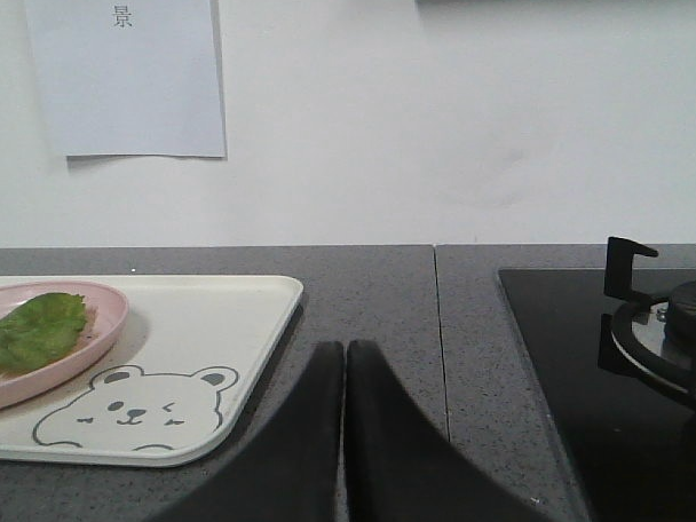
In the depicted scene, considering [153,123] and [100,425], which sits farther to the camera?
[153,123]

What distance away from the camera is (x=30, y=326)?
45.1 centimetres

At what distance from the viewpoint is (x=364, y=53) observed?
63.2 centimetres

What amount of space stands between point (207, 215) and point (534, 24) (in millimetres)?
441

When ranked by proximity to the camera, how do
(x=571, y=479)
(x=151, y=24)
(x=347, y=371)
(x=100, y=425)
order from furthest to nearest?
(x=151, y=24) > (x=100, y=425) > (x=571, y=479) > (x=347, y=371)

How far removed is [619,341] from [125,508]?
0.344m

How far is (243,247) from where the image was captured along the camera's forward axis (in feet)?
2.336

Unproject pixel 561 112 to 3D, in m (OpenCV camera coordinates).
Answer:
(0.239, -0.167, 0.634)

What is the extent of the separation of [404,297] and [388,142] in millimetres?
214

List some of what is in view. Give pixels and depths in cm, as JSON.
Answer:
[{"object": "burner grate", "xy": [656, 327], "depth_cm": 44.4}]

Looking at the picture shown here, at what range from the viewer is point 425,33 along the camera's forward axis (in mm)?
620

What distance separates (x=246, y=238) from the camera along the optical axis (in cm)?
72.1

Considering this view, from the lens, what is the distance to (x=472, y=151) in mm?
657

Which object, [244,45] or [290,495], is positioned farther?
[244,45]

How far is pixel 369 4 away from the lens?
2.018ft

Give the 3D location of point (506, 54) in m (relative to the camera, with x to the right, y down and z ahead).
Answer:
(0.174, -0.228, 0.619)

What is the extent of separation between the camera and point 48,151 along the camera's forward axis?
710mm

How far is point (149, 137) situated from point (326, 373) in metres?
0.654
